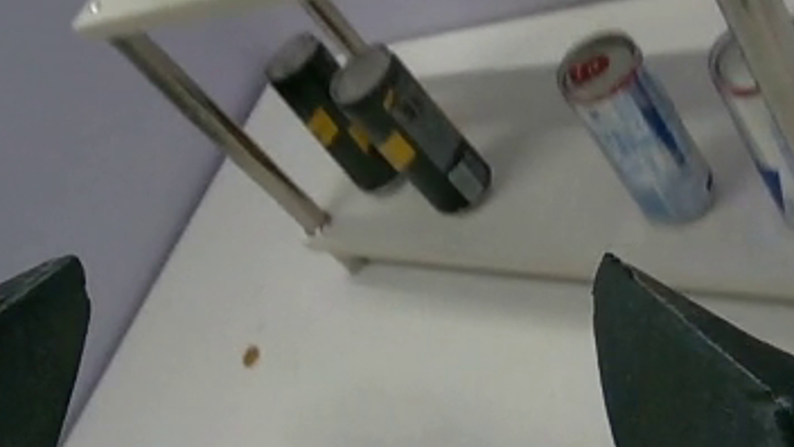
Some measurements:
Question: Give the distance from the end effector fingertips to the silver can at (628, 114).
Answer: About 405 millimetres

